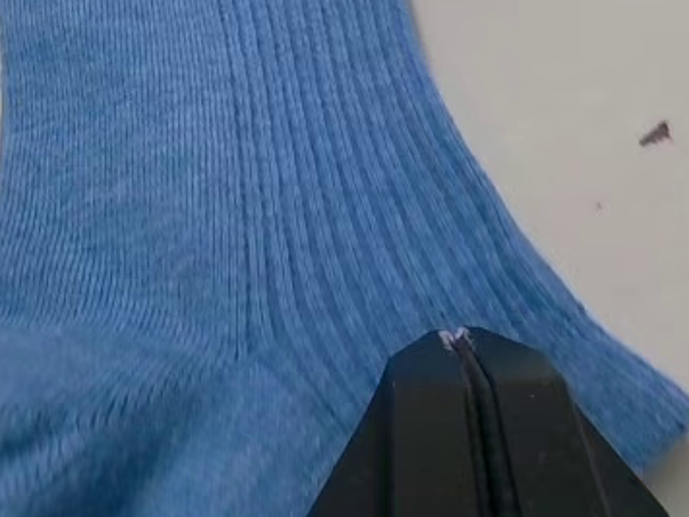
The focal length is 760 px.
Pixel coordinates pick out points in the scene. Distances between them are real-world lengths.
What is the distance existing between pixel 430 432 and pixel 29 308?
0.070 m

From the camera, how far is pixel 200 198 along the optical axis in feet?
0.397

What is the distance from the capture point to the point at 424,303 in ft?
0.344

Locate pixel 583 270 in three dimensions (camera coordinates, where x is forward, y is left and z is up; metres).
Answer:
(0.108, -0.035, -0.002)

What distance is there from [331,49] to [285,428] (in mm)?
73

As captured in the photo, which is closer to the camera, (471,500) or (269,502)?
(471,500)

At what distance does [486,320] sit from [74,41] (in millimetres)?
98

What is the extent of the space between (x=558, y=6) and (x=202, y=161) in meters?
0.073

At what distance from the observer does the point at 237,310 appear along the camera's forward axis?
0.108 meters

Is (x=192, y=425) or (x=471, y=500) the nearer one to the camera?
(x=471, y=500)

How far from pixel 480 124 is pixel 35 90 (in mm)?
82

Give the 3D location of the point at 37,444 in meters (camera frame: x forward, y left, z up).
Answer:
(0.086, 0.034, -0.021)

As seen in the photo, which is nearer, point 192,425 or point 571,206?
point 192,425

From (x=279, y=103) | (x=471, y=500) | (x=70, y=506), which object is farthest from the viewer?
(x=279, y=103)

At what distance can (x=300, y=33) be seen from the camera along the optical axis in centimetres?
14.1

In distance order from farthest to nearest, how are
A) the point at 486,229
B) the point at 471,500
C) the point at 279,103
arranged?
the point at 279,103 > the point at 486,229 > the point at 471,500

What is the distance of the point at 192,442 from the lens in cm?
9.3

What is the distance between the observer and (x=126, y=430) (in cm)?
9.0

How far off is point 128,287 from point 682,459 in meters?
0.079

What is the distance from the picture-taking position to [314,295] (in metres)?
0.108

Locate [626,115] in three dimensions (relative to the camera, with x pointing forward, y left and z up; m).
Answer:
(0.125, -0.047, 0.024)

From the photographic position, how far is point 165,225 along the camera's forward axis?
0.119 metres

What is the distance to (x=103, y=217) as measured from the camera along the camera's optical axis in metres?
0.122
